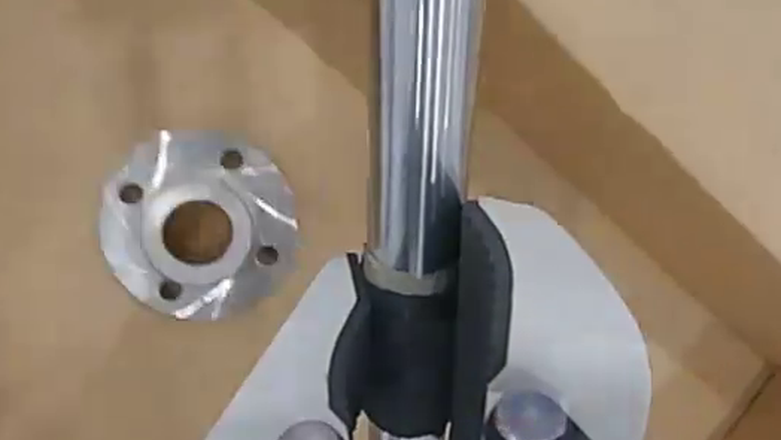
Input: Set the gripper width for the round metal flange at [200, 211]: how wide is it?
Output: 57mm
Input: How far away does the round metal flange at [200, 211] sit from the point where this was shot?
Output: 219mm
